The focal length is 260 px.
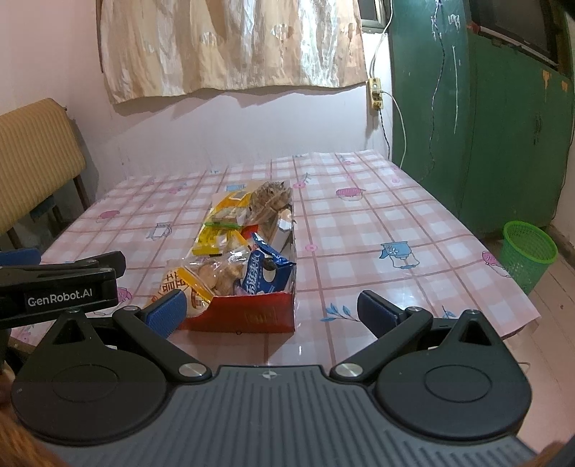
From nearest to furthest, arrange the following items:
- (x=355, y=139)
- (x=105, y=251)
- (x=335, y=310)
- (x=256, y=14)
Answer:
(x=335, y=310)
(x=105, y=251)
(x=256, y=14)
(x=355, y=139)

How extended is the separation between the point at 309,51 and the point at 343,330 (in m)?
1.16

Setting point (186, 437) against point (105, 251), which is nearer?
point (186, 437)

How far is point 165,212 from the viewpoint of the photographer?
559 millimetres

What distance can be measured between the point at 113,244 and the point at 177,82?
0.91 meters

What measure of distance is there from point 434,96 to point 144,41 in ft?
3.97

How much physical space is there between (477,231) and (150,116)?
149.0 cm

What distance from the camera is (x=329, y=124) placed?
1191 millimetres

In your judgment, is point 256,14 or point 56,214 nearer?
point 256,14

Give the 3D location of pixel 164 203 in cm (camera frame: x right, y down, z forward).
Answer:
(-25.9, -5.6, 60.1)

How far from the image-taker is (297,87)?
109.6 centimetres

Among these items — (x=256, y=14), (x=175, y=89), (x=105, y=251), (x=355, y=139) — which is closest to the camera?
(x=105, y=251)

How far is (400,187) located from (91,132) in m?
1.45

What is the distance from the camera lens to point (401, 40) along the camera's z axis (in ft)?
2.76

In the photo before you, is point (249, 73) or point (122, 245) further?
point (249, 73)

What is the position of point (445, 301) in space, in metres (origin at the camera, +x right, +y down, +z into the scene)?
(0.210, 0.091, 0.264)

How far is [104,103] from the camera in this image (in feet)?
3.46

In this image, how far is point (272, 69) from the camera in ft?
3.35

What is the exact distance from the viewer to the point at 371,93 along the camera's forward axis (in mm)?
1076

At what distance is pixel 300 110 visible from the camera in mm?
1156

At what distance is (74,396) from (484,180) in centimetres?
92.8

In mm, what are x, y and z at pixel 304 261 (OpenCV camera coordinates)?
(45, 49, 371)

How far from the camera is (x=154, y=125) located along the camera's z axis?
3.760ft
